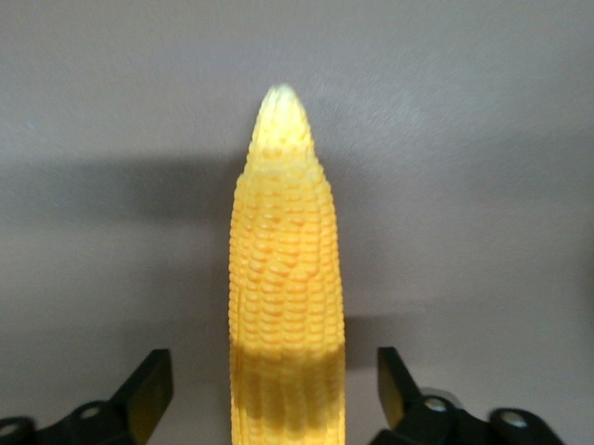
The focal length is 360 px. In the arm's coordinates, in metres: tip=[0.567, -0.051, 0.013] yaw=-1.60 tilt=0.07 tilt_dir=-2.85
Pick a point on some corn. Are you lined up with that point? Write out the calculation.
Corn: at (285, 287)
Where the gripper would land: (275, 354)
Offset right in the image ≈ 0.006 m
Offset up in the image ≈ 0.042 m
Image right, in the arm's axes = (cos(yaw), sin(yaw)) = (cos(-1.60), sin(-1.60)) = (-0.029, -1.000)
Image up, in the arm's axes = (-sin(yaw), cos(yaw)) = (1.000, -0.029)
Move = offset right × image right + offset up × image up = 0.006 × (-0.029, -1.000) + 0.042 × (1.000, -0.029) = (0.042, -0.007) m
Goal = tip + move = (0.567, -0.051) + (0.042, -0.007) = (0.609, -0.058) m
Length of the move = √(0.042² + (-0.007)²) = 0.043 m
Lined up (within 0.02 m)? 0.043 ≥ 0.02, so no
